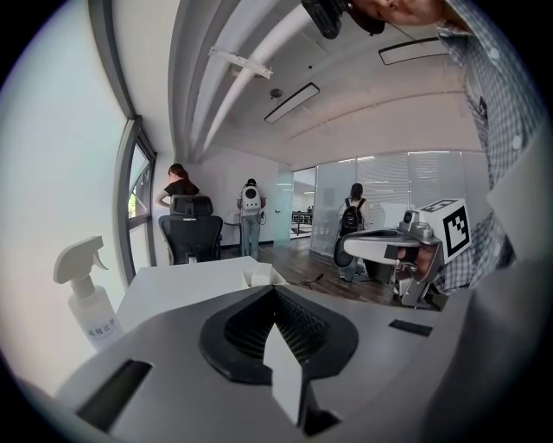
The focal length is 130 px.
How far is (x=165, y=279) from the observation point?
0.410 meters

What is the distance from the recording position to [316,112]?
8.381ft

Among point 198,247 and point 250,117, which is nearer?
point 198,247

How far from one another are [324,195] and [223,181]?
2553 mm

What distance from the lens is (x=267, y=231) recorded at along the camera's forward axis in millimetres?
3666

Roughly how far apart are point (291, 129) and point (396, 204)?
328.5 centimetres

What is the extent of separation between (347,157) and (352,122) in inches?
36.26

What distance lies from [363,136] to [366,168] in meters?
0.754

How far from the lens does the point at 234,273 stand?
564mm

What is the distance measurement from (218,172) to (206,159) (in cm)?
40.8

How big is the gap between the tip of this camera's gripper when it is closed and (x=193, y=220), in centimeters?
102.4

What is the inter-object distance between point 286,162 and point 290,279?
336.6 centimetres

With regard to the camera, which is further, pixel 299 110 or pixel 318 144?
pixel 318 144

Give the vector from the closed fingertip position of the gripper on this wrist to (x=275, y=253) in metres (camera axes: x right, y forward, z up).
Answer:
(-0.002, 2.984, -0.729)

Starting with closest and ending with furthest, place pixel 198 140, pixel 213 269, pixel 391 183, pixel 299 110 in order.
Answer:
pixel 213 269 → pixel 198 140 → pixel 391 183 → pixel 299 110

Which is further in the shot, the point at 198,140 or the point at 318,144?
the point at 318,144

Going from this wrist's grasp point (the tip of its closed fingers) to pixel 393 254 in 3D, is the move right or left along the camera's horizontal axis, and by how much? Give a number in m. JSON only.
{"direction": "right", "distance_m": 0.151}

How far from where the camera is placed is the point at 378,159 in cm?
214.7

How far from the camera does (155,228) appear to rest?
55.37 inches

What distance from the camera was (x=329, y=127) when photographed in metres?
2.863

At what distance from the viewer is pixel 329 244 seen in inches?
122.92

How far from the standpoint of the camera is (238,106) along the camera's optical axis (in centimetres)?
223.1

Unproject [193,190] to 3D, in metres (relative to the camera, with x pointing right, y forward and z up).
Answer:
(-1.020, 1.451, 0.385)

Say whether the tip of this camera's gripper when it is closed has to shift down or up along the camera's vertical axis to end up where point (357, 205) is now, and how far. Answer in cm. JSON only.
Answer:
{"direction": "up", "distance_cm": 28.7}

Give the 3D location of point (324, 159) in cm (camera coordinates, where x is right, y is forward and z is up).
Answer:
(129.3, 310.4, 162.2)

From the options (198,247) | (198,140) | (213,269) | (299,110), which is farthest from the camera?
(299,110)

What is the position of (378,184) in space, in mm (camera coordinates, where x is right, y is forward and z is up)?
(2105, 2184, 749)
